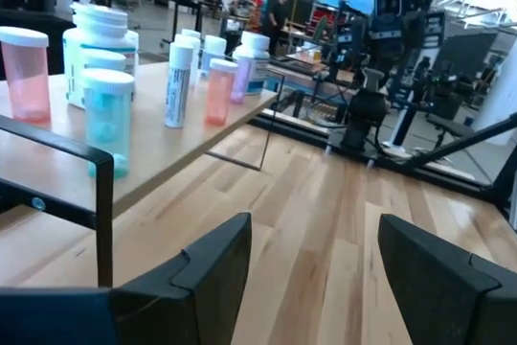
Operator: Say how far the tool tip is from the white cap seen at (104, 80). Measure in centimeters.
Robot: 13.9 centimeters.
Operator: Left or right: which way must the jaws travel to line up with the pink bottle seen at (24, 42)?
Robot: Left.
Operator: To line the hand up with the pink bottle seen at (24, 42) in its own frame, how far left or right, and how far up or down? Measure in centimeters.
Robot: Left: 18.7 centimeters, up: 6.8 centimeters.
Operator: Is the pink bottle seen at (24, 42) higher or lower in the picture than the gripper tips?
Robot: Higher.
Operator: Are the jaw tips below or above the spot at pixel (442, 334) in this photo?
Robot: Above.
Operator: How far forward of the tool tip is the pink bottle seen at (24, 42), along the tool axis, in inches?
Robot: 4.8 inches.
